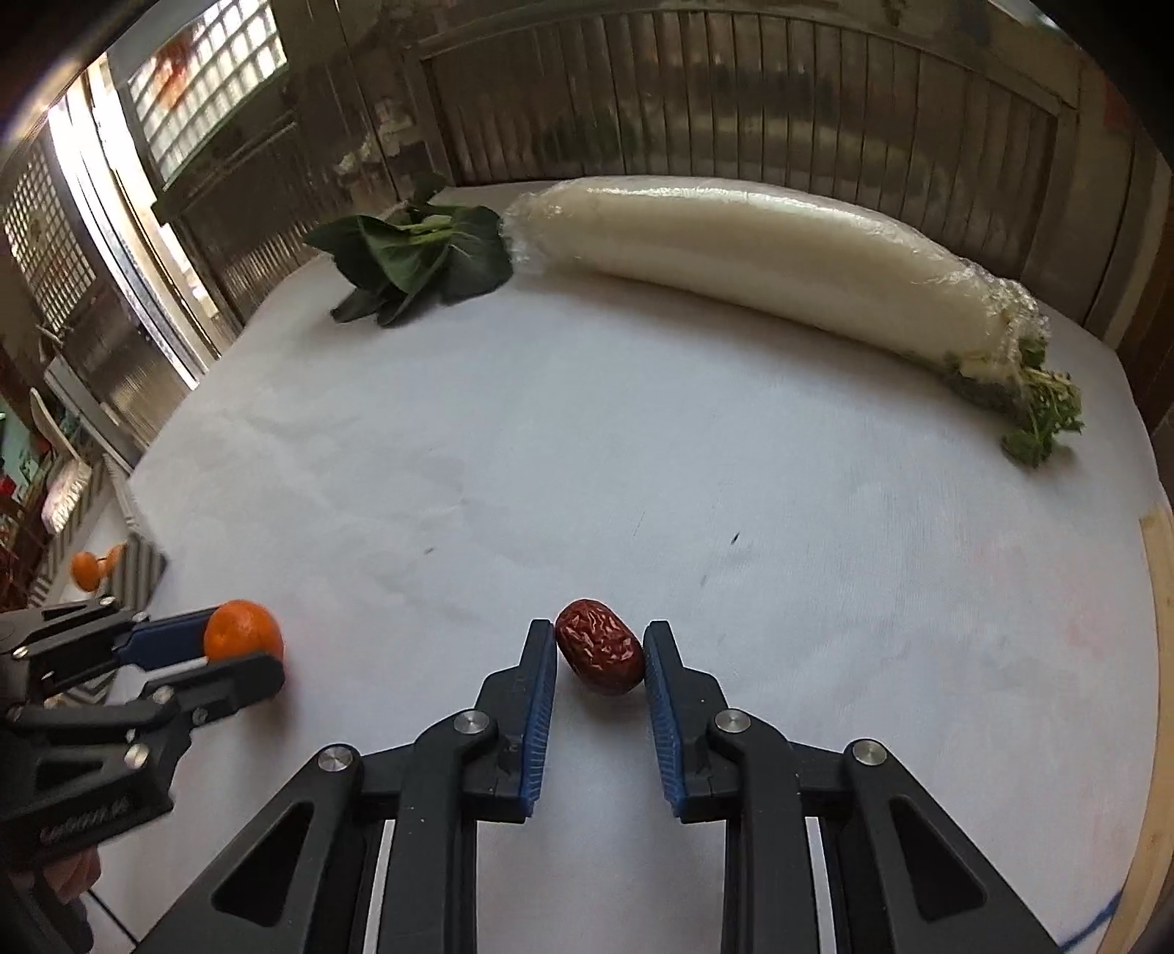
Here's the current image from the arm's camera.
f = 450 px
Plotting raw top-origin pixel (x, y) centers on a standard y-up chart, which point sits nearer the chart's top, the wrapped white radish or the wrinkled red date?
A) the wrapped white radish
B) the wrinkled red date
B
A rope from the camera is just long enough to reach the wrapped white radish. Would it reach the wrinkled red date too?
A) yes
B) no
A
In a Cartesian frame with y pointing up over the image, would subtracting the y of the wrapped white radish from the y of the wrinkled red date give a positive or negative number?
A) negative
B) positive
A
